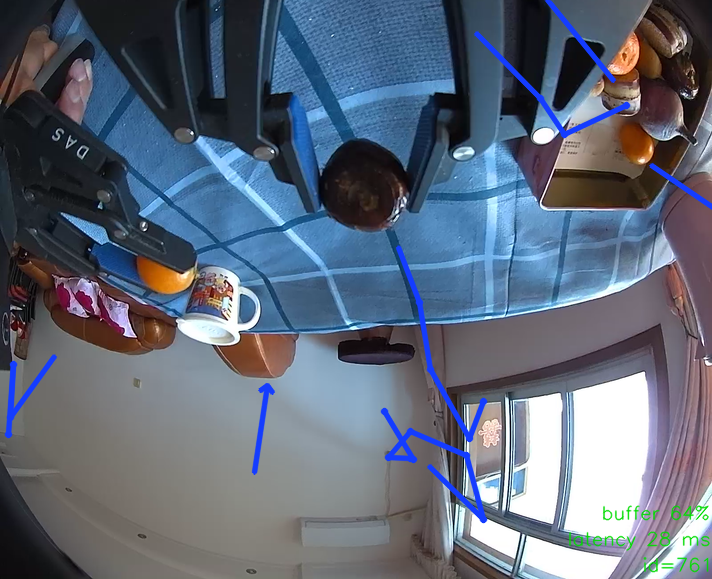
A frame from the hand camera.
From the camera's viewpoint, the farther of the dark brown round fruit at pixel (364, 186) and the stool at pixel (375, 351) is the stool.
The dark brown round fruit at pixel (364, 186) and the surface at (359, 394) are 2.44 m apart.
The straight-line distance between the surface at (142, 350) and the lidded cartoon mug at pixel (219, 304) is 2.49 m.
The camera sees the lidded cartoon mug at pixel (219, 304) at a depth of 0.34 m.
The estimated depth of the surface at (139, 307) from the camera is 1.59 m.
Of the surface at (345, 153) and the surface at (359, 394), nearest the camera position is the surface at (345, 153).
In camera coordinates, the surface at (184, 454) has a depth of 1.66 m.
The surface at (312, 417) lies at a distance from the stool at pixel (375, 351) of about 0.88 m.
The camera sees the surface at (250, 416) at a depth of 2.00 m.
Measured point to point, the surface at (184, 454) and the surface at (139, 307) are 1.40 m apart.
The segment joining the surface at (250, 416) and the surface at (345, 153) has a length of 2.49 m.
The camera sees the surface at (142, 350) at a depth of 1.84 m.
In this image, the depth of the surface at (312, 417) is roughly 2.11 m.
